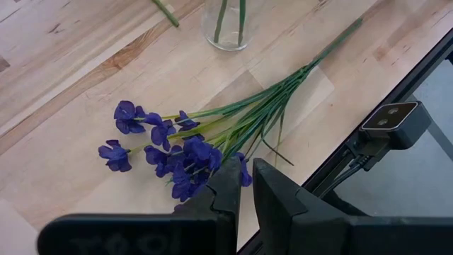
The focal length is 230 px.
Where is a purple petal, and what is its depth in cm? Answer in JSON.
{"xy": [124, 110], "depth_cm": 20.9}
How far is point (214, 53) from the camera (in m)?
0.24
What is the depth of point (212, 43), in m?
0.24
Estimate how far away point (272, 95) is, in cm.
22.9
